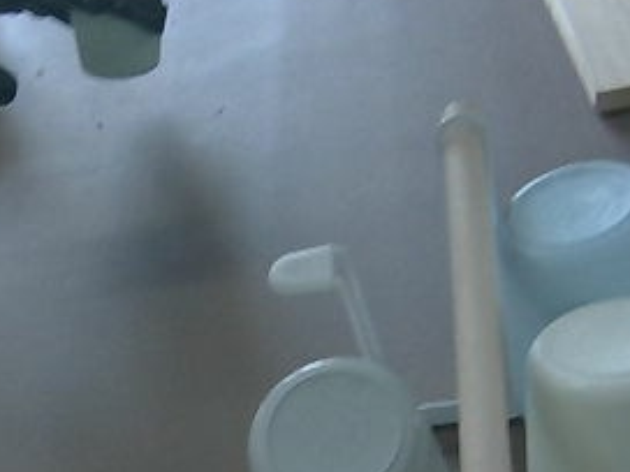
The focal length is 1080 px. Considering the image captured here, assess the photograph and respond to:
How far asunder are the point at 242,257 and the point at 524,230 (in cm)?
29.1

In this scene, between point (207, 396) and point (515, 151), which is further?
point (515, 151)

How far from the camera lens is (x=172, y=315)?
2.083ft

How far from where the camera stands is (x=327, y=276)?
401 millimetres

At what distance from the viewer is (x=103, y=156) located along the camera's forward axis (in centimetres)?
77.6

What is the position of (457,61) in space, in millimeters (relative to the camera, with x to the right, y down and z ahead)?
(97, -119, 766)

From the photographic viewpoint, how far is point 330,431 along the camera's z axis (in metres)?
0.339

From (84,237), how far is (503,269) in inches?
15.07

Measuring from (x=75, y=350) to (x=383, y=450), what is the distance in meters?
0.338

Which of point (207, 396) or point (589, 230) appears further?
point (207, 396)

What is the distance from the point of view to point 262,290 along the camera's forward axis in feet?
2.085

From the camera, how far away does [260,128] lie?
76.0 cm

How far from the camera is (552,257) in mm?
386

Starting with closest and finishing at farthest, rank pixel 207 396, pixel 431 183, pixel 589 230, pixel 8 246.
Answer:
1. pixel 589 230
2. pixel 207 396
3. pixel 431 183
4. pixel 8 246

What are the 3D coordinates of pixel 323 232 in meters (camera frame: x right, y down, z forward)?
(0.005, -0.002, 0.663)

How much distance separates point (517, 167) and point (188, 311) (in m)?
0.217

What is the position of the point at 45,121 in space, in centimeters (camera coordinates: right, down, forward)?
(-20.9, -8.9, 83.1)

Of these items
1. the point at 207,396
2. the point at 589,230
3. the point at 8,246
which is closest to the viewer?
the point at 589,230

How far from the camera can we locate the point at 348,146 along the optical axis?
721 mm

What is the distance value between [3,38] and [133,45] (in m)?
0.315

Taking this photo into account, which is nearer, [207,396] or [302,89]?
[207,396]

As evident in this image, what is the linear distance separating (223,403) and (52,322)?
14.4cm

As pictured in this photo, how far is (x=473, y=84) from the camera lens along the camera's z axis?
741 mm
